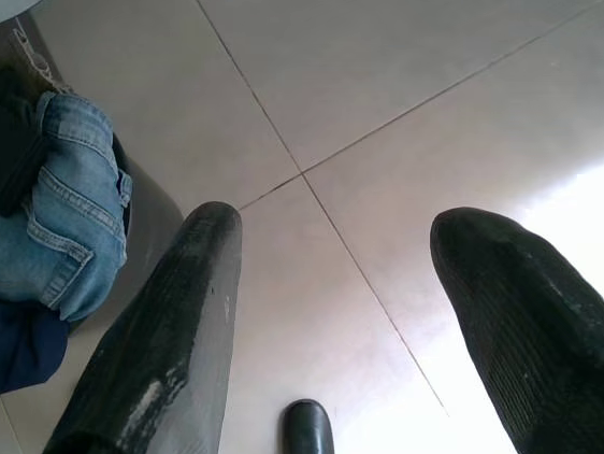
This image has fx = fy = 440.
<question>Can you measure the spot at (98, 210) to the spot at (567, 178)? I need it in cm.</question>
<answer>I get 65.2 centimeters.</answer>
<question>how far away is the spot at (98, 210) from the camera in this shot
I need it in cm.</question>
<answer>About 35.5 centimeters from the camera.</answer>
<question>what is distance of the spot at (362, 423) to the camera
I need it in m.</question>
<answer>0.617 meters or so.</answer>
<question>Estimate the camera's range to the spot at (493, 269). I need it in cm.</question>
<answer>7.3 centimeters.</answer>
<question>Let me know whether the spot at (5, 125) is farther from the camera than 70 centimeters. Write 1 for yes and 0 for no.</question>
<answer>0</answer>
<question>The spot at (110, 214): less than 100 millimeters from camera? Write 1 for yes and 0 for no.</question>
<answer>0</answer>
